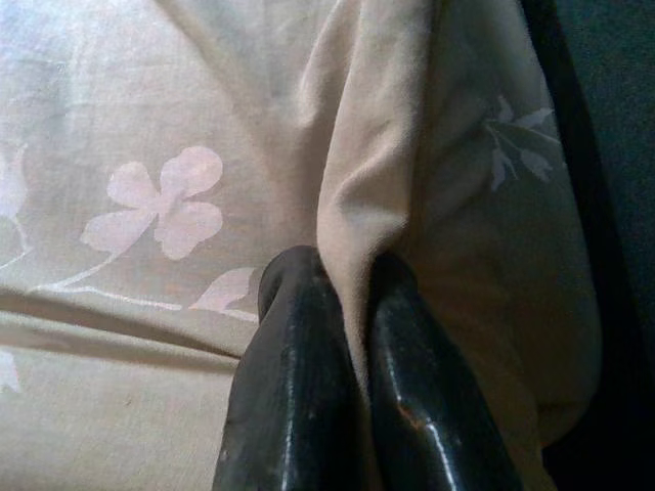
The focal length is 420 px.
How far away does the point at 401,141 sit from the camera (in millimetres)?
89

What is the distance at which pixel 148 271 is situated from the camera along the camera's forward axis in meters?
0.114

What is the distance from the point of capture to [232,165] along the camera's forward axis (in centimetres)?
11.3

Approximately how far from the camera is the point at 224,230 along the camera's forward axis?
11.2 cm

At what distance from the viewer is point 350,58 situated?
0.362ft

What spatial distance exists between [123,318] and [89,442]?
0.031 m

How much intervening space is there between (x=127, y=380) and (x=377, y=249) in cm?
7.9

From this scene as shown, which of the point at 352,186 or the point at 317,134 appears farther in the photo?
the point at 317,134

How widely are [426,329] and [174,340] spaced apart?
73mm

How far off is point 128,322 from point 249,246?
0.039 m

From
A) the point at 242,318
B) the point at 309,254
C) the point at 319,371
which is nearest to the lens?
the point at 319,371

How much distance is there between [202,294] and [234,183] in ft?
0.103

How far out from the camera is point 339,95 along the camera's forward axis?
0.355ft

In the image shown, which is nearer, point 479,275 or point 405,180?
point 405,180

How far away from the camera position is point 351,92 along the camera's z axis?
0.100 meters

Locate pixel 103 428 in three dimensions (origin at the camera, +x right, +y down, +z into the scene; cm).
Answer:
(-5.6, 4.8, 10.2)

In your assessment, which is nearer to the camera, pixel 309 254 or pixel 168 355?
pixel 309 254

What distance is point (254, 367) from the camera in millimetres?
62

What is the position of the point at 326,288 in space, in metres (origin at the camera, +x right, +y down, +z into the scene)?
(0.000, 0.008, 0.069)

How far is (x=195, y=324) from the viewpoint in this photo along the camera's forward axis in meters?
0.107

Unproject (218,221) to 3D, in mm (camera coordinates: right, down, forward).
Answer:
(-29, -5, 112)

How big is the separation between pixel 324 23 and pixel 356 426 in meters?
0.104

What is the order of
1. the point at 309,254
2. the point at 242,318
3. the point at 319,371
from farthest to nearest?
1. the point at 242,318
2. the point at 309,254
3. the point at 319,371
